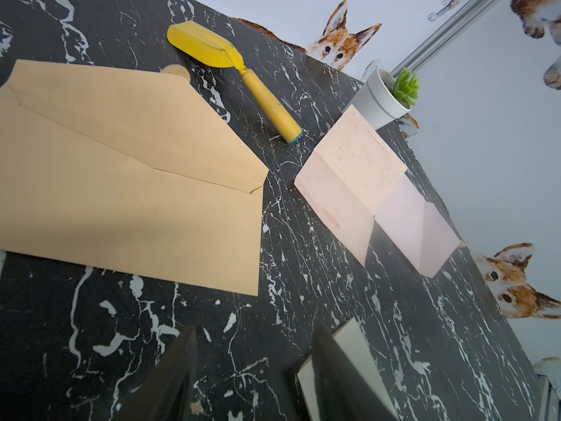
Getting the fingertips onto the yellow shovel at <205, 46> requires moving two inches to the left, five inches up and ten inches forward.
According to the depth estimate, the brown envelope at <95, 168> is seven inches from the camera.
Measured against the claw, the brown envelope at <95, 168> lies left.
